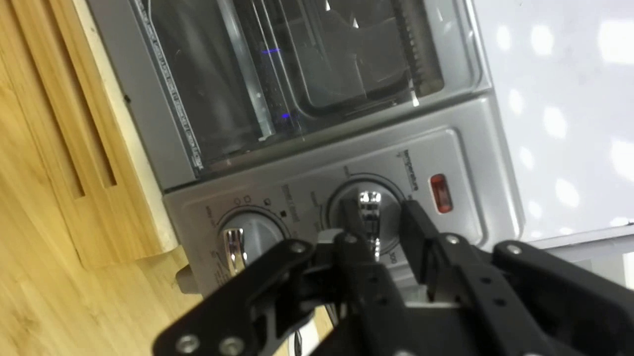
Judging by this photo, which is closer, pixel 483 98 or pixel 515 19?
pixel 483 98

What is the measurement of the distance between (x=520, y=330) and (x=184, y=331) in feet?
0.243

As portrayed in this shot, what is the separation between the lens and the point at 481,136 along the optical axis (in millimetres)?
172

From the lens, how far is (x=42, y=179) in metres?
0.203

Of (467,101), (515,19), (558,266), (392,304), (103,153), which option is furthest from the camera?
(515,19)

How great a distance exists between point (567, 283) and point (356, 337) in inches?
2.55

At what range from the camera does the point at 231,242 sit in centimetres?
17.3

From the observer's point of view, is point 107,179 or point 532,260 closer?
point 532,260

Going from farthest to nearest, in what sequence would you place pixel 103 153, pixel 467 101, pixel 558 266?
1. pixel 103 153
2. pixel 467 101
3. pixel 558 266

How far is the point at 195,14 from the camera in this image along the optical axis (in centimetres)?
27.0

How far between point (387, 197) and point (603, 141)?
0.601 meters

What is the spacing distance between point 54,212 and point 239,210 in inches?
4.36

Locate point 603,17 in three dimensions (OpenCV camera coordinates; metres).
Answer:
(0.420, -0.241, 0.536)

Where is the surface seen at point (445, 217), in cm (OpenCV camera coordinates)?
(6.2, 1.8, 17.7)

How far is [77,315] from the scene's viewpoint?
206 mm

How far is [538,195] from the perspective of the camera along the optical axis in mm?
636

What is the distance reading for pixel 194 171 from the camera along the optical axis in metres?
0.187

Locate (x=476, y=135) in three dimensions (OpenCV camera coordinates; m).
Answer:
(0.075, -0.021, 0.172)

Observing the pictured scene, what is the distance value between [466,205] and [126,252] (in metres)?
0.181

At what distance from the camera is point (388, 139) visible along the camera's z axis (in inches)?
6.77

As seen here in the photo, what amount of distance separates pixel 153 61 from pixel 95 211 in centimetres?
8.9

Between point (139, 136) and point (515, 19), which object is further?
point (515, 19)

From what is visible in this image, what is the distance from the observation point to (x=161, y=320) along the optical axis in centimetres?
25.7
